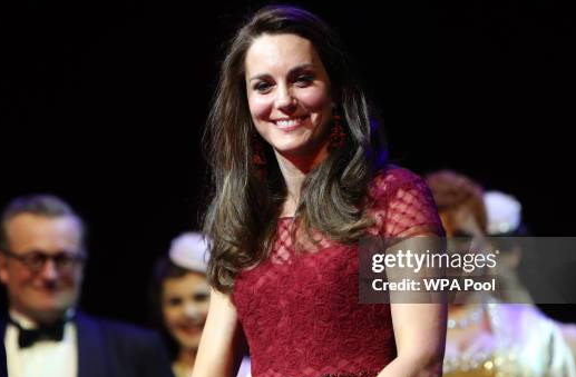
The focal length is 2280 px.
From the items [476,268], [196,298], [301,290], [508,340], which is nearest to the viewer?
[301,290]

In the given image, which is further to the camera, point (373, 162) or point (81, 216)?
point (81, 216)

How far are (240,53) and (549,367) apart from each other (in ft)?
13.5

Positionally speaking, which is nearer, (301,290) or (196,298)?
(301,290)

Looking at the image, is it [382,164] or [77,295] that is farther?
[77,295]

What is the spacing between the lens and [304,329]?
16.3ft

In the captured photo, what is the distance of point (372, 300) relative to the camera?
4.90 m

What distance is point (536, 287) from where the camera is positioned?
30.3ft

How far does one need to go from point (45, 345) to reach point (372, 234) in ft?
15.3

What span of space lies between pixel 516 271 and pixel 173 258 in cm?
215

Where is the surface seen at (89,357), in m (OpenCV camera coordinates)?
(-0.82, 0.70, 9.37)

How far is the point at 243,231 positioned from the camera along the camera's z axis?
5238mm

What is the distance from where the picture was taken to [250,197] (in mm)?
5368

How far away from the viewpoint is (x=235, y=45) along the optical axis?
5447 mm

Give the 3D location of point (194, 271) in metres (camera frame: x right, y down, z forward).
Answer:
(-0.45, 0.40, 10.90)

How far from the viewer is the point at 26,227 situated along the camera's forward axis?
9.67 meters

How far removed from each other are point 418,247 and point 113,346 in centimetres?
466

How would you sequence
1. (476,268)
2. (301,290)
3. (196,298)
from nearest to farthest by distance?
(301,290) < (476,268) < (196,298)

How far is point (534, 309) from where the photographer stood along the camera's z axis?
31.6ft

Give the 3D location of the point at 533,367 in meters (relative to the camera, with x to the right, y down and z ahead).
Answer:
(0.99, 0.73, 9.21)

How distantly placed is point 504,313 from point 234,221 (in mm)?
4246

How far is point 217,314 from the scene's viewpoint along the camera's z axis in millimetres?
5328

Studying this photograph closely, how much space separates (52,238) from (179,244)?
4.43 ft
